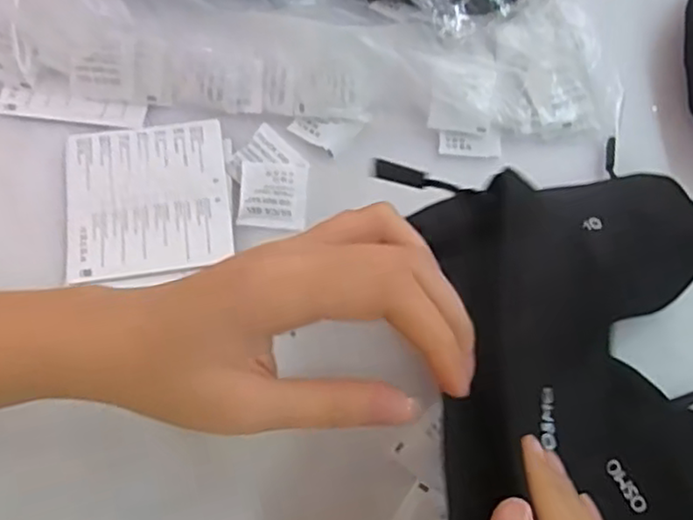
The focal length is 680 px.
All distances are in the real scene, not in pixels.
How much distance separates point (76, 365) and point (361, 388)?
10.4cm

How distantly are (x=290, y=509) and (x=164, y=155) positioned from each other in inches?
8.89

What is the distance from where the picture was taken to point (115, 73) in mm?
443

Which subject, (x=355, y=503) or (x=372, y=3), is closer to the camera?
(x=355, y=503)

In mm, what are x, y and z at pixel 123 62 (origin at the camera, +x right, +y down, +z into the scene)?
(-136, -121, 441)

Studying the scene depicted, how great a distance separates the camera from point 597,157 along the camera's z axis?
425 mm

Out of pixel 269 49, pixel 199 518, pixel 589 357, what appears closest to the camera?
pixel 589 357

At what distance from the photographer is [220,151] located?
428 millimetres

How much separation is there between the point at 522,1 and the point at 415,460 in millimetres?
305

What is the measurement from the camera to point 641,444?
0.311m

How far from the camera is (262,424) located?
0.757 feet

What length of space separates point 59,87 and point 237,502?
28.4cm

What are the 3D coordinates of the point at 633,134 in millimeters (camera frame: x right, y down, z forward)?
(186, -81, 429)

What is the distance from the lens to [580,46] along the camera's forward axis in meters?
0.446

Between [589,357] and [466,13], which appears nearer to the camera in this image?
[589,357]

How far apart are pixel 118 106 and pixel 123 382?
25.2 centimetres

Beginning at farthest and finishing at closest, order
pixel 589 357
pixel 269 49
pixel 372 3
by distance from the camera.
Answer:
pixel 372 3, pixel 269 49, pixel 589 357

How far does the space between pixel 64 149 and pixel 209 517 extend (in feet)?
0.780

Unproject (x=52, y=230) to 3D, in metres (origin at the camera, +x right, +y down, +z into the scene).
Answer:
(-0.168, -0.016, 0.408)

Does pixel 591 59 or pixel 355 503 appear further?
pixel 591 59

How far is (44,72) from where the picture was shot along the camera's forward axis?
448 mm

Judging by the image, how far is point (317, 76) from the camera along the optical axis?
424mm

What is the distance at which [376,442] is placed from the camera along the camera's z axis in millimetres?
349
